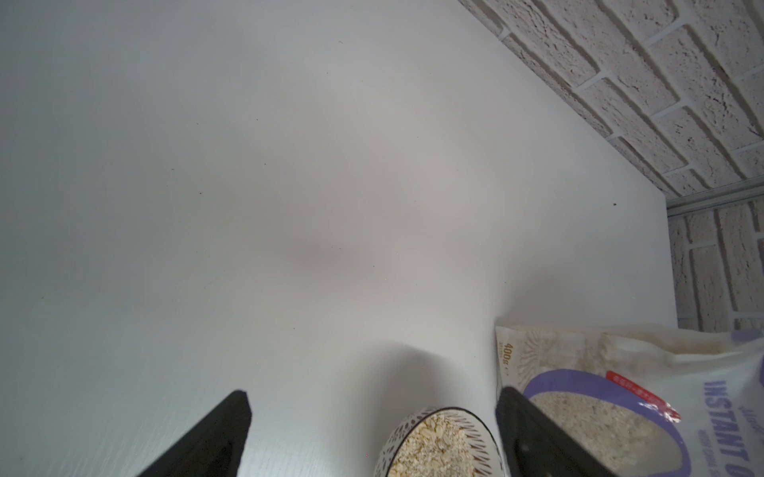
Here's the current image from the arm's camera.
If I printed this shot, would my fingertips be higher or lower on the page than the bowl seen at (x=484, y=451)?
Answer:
In the shot, the fingertips appear higher than the bowl seen at (x=484, y=451).
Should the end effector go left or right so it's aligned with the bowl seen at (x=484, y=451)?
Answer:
That's right.
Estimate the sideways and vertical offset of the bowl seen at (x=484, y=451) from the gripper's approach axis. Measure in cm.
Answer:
Go 8.8 centimetres to the right and 15.6 centimetres down.
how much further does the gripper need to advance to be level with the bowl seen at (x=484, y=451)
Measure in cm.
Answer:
Approx. 6.2 centimetres.
